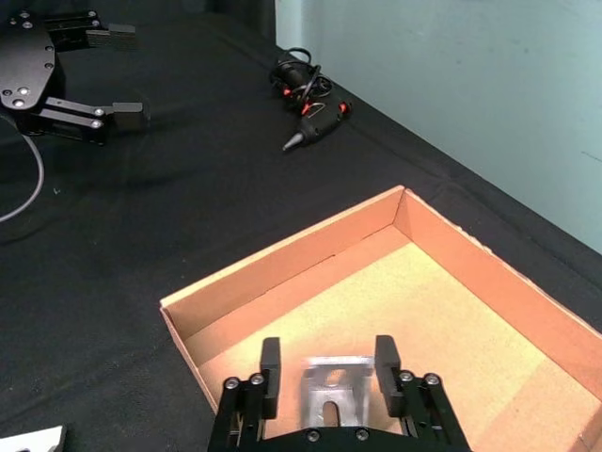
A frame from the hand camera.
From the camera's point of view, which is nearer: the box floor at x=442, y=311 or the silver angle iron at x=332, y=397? It looks like the silver angle iron is nearer.
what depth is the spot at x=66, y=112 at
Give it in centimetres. I'd estimate 23.1 cm.
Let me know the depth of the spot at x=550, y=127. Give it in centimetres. Around 55.9 cm.
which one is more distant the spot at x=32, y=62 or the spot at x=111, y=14 The farther one is the spot at x=111, y=14.
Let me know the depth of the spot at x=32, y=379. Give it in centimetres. 21.0 cm from the camera.
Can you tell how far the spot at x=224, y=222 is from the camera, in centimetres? The camera is 30.9 cm from the spot at x=224, y=222.
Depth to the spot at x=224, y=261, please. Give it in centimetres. I'd say 28.1 cm.
